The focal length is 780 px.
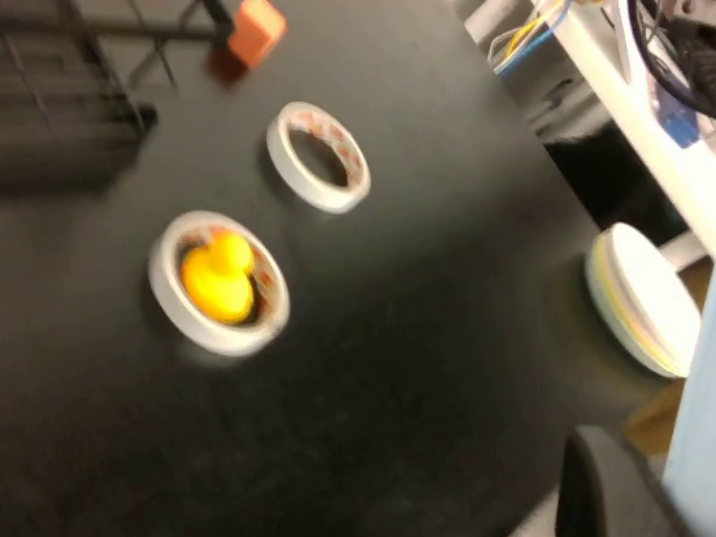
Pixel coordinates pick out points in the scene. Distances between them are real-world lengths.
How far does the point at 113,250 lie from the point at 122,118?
0.113 metres

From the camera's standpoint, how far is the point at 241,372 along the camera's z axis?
518mm

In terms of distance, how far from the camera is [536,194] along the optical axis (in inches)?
37.87

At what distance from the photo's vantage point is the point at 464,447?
2.037 ft

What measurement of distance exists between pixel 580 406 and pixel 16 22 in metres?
0.584

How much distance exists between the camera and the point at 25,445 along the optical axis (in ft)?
1.333

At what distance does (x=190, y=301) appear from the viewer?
50.7 cm

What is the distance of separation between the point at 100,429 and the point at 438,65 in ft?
2.239

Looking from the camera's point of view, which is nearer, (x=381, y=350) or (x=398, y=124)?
(x=381, y=350)

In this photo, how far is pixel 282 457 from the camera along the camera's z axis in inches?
19.76

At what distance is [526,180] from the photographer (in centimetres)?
96.8

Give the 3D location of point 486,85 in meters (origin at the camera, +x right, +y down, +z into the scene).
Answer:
(0.169, -0.241, 1.045)

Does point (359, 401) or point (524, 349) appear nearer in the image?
point (359, 401)

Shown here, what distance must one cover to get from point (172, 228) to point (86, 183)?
0.062m

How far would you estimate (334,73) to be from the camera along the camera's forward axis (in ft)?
2.645

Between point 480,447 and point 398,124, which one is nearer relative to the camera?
point 480,447

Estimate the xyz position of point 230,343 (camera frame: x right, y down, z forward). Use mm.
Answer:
(-84, 50, 513)

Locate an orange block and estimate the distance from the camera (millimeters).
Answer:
(255, 25), 695 millimeters
